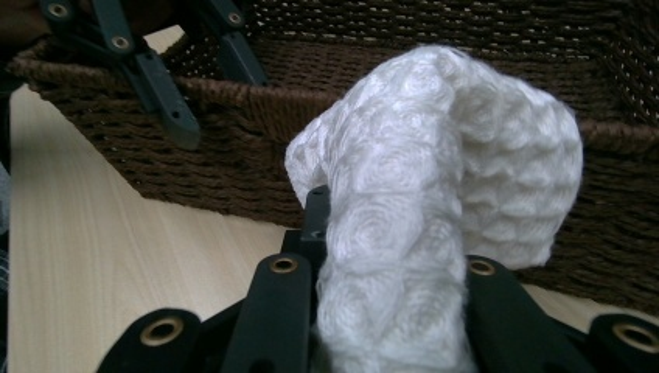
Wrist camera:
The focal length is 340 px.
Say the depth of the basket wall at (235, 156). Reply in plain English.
Depth: 7.5 inches.
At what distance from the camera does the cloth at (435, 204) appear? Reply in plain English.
Somewhere near 2.6 inches.
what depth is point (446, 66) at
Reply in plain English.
2.9 inches from the camera.
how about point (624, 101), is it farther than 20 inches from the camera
no
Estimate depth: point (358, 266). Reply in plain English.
About 2.4 inches.
